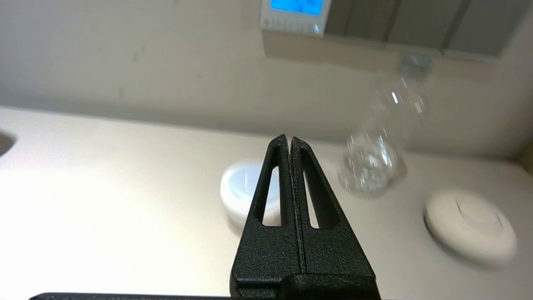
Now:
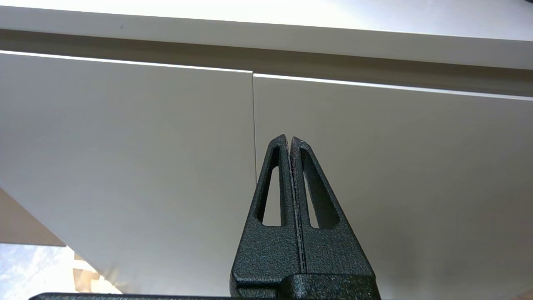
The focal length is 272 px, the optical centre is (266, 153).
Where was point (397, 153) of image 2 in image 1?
out of view
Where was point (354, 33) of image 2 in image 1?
out of view
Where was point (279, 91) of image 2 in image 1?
out of view
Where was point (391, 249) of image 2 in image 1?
out of view
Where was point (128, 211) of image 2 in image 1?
out of view
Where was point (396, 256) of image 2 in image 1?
out of view
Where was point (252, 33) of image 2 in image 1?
out of view
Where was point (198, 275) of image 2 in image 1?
out of view
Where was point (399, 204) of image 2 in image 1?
out of view
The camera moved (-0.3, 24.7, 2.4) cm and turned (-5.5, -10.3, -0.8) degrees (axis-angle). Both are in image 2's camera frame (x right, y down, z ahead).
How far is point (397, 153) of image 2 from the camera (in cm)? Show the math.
Same point in image 1: out of view, so can't triangulate
Depth ≈ 31.2 cm
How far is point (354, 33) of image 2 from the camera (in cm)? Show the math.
Same point in image 1: out of view, so can't triangulate
Depth ≈ 23.4 cm
